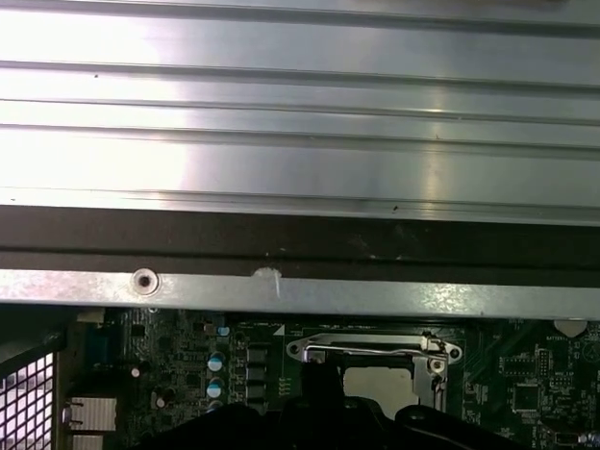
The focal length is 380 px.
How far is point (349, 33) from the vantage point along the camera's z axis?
24.5 centimetres

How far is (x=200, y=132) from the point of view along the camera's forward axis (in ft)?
0.79

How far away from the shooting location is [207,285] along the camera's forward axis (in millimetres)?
72

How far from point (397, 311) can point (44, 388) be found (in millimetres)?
184

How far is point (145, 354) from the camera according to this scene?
22.0cm

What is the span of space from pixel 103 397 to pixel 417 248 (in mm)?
190

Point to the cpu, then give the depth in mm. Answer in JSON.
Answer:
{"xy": [379, 381], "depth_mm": 216}

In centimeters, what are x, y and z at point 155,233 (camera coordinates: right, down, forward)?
(-2.7, 0.2, 7.1)

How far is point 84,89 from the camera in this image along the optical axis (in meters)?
0.23

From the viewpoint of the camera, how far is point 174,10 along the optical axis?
0.23 m

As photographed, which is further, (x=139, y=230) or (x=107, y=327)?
(x=107, y=327)

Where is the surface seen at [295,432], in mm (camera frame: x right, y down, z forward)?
(-1, 51, 93)

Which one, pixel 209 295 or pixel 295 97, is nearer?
pixel 209 295

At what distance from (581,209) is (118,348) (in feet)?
1.00

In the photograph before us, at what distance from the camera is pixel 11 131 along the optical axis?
231 millimetres

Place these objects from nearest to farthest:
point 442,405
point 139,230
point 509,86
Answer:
point 139,230
point 442,405
point 509,86

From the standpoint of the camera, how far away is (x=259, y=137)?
24.4 centimetres

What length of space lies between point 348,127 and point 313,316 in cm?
12.1
